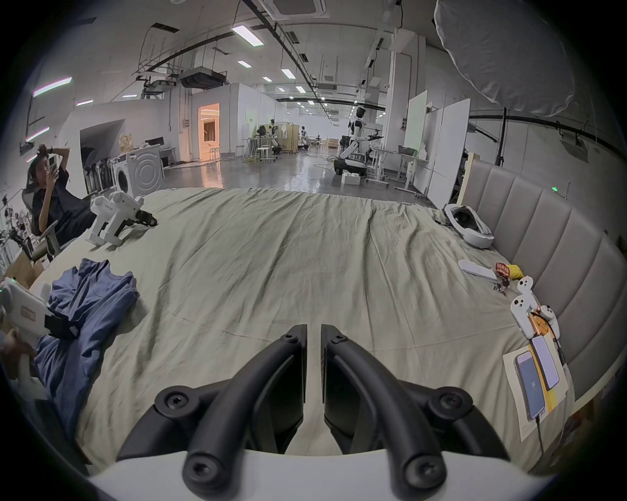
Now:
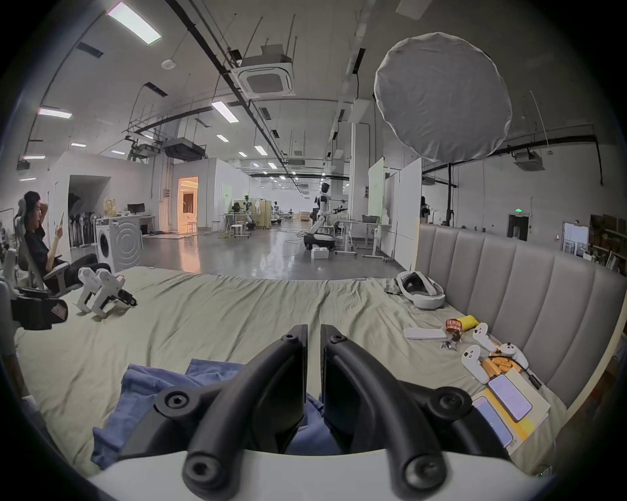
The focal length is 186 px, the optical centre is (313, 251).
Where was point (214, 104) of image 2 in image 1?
[234, 29]
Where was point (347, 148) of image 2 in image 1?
[386, 77]
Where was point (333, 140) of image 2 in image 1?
[369, 67]
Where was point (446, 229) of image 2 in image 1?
[502, 171]
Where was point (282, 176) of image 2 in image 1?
[311, 101]
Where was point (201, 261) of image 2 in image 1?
[224, 184]
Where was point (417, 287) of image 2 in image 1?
[465, 223]
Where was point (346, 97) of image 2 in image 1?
[387, 26]
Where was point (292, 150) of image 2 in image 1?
[323, 75]
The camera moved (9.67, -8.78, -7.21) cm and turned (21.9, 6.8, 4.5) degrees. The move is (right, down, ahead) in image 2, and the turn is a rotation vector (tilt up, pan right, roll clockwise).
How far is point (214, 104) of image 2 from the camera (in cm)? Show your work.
Match in image 1: (234, 29)
Lens distortion: too large to triangulate
Depth ≈ 292.1 cm
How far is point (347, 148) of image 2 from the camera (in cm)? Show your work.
Match in image 1: (386, 77)
Lens distortion: too large to triangulate
Depth ≈ 631.6 cm
